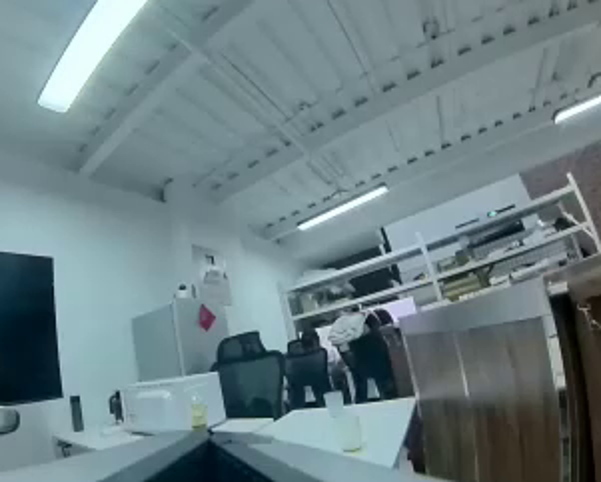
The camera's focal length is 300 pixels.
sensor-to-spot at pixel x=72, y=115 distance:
174 cm
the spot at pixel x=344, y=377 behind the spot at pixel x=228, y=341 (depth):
125 cm
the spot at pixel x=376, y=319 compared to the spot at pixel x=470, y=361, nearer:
The spot at pixel x=470, y=361
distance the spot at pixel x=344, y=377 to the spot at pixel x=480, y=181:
314 cm
